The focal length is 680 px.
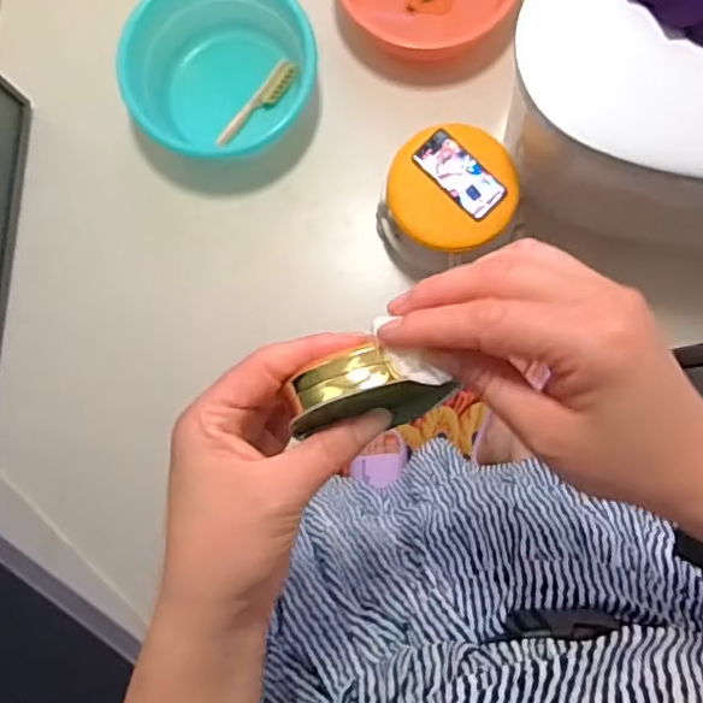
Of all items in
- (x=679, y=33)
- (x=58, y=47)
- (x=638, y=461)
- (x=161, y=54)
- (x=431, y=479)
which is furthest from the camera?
(x=58, y=47)

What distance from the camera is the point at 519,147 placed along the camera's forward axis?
4.219 ft

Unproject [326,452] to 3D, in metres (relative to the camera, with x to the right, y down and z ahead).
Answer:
(-0.010, 0.042, 0.284)

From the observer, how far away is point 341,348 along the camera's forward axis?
0.29 metres

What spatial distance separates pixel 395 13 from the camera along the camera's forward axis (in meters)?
1.46

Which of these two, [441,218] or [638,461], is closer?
[638,461]

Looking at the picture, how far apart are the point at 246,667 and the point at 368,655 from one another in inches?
4.60

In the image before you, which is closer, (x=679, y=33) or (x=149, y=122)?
(x=679, y=33)

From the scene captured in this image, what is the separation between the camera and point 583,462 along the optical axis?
25.3 centimetres

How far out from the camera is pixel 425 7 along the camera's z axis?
57.31 inches

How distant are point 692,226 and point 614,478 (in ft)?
4.08

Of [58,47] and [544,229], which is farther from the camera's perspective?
[58,47]

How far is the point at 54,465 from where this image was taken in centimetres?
148.5

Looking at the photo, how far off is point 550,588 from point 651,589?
64 mm

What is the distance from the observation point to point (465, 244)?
122.3cm

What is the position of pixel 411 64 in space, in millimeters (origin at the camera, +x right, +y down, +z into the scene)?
(125, -600, 1413)

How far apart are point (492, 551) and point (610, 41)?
84.3 cm

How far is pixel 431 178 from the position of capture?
1212 millimetres

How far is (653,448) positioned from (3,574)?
4.967 ft

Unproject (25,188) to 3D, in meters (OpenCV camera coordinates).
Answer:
(-0.721, -0.361, 1.497)

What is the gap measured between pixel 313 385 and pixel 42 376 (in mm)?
1352

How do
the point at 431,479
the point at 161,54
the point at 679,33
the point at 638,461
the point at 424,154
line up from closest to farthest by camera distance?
the point at 638,461, the point at 431,479, the point at 679,33, the point at 424,154, the point at 161,54

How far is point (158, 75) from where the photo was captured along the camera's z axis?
1370 mm
